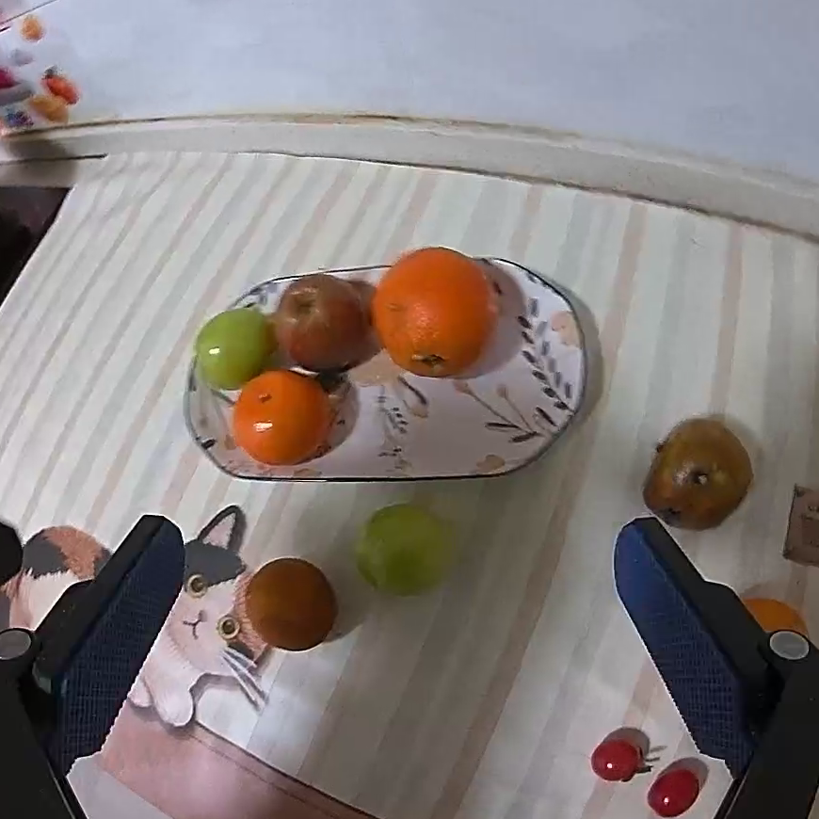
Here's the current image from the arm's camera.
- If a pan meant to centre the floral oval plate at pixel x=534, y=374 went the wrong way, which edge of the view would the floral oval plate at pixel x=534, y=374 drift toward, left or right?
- Right
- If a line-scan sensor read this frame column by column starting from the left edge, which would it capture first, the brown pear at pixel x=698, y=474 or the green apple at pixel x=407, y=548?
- The green apple
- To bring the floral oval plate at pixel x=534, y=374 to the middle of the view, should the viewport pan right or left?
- Right
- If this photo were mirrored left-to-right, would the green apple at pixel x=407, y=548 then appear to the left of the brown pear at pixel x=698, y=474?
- No
